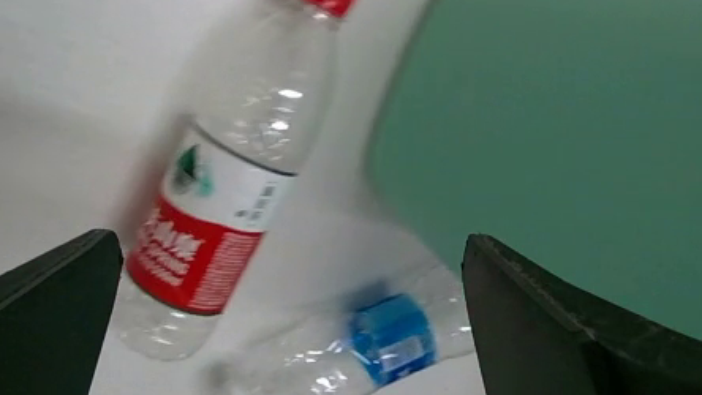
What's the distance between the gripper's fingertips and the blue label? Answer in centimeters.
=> 30.6 centimetres
